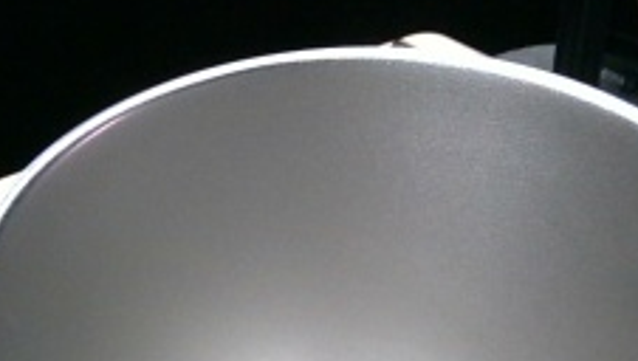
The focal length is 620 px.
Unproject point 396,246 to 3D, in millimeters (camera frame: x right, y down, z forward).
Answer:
(11, 10, 94)

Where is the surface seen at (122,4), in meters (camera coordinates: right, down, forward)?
(-0.274, -0.246, 0.842)

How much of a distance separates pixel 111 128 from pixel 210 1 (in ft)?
2.943

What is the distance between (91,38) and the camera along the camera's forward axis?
0.834 m

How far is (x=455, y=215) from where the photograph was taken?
89 mm

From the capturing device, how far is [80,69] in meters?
0.840

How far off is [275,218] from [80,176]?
0.097 feet

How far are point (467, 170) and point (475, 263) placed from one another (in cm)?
1.4

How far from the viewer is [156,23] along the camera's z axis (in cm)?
88.4

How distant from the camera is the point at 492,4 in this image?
1323 millimetres

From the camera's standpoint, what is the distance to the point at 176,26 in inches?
35.62

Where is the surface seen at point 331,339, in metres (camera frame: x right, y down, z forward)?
(0.002, 0.026, 0.100)

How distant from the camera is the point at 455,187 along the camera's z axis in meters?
0.088

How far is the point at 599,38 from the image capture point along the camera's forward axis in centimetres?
150.0

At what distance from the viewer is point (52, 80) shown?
32.35 inches
